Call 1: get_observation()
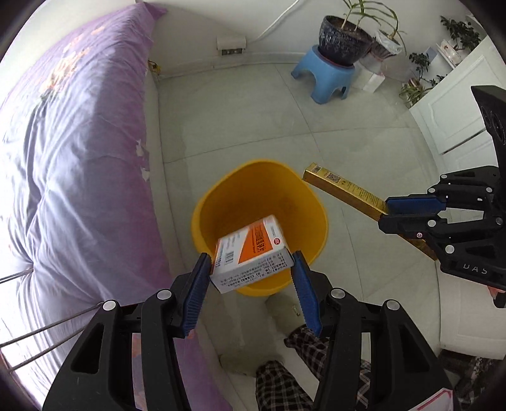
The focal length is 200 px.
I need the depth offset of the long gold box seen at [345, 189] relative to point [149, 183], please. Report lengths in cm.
-18.4

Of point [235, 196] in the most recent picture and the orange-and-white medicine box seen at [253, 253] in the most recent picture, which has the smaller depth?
orange-and-white medicine box seen at [253, 253] in the most recent picture

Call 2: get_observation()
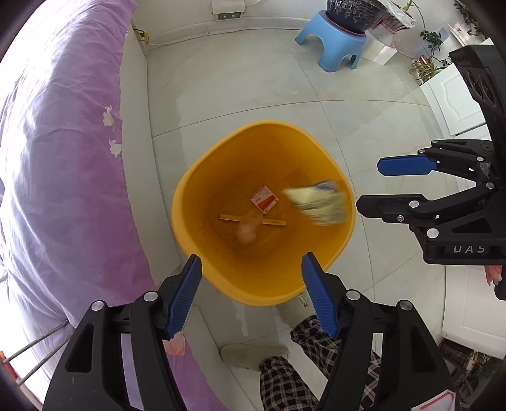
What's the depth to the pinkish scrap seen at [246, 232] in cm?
44.1

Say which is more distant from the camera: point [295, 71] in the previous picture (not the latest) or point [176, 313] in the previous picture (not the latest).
point [295, 71] in the previous picture (not the latest)

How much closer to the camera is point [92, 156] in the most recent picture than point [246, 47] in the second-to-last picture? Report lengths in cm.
58.9

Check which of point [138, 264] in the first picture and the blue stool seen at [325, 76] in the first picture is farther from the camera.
blue stool seen at [325, 76] in the first picture

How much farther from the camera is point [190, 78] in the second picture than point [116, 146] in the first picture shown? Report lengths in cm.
37.2

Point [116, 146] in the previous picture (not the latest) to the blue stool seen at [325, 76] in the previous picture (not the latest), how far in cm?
89.9

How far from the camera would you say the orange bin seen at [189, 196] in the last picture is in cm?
24.6

